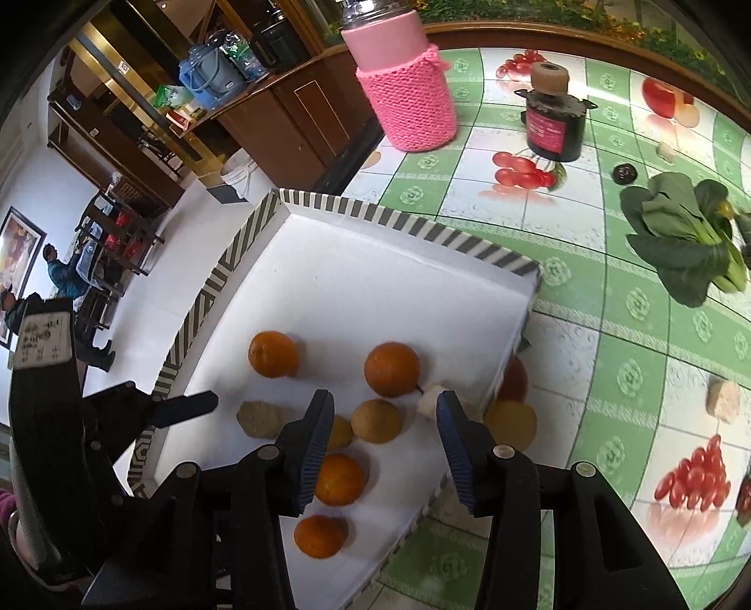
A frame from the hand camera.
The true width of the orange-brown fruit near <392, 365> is 30 millimetres.
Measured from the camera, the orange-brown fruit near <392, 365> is 149 millimetres away.
